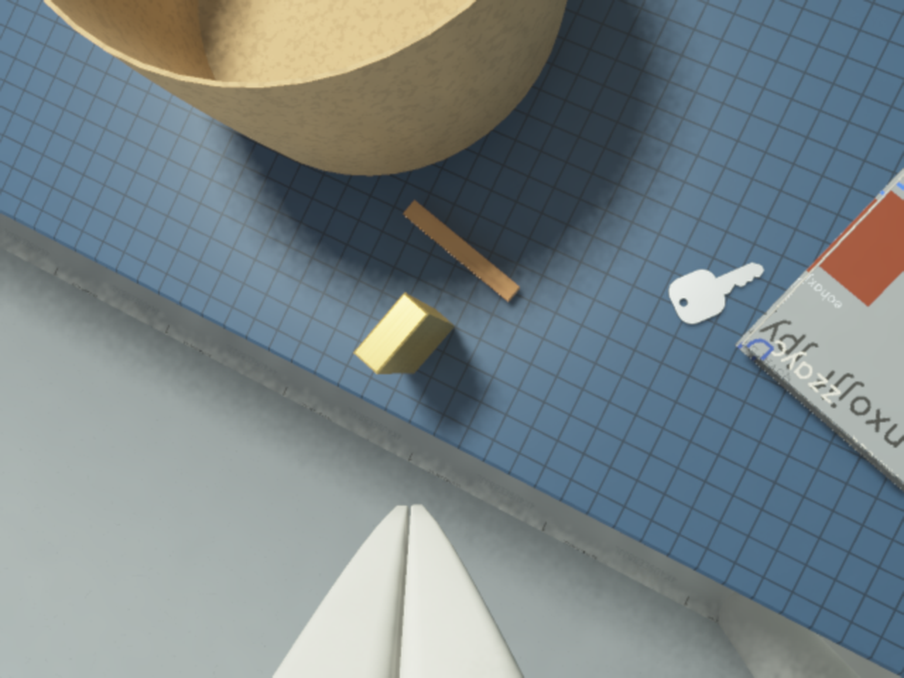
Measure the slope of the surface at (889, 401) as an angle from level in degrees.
approximately 0 degrees
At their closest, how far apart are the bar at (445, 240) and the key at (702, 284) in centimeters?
approximately 6.4 centimetres
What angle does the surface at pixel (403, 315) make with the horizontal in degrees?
approximately 0 degrees
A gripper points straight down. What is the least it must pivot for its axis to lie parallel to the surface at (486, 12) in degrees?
approximately 1 degree
